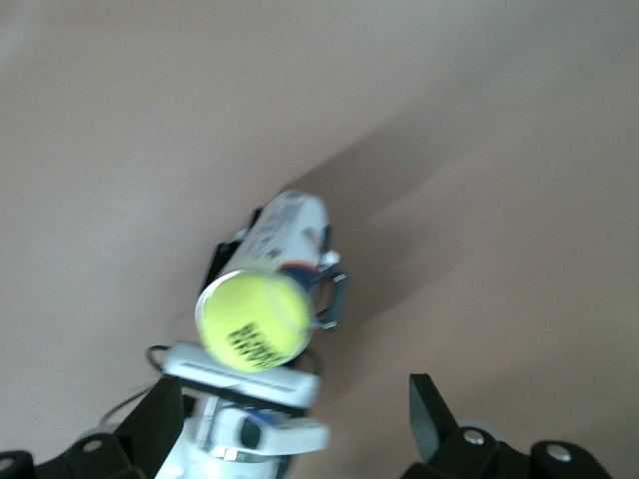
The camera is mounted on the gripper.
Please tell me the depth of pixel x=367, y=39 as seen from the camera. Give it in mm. Looks like 374 mm.
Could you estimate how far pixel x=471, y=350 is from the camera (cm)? It's about 52 cm away.
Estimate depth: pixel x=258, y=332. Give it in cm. About 25 cm from the camera.
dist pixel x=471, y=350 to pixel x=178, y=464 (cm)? Around 38 cm.
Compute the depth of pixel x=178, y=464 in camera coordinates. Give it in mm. It's about 344 mm away.
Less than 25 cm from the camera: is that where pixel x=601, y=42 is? no
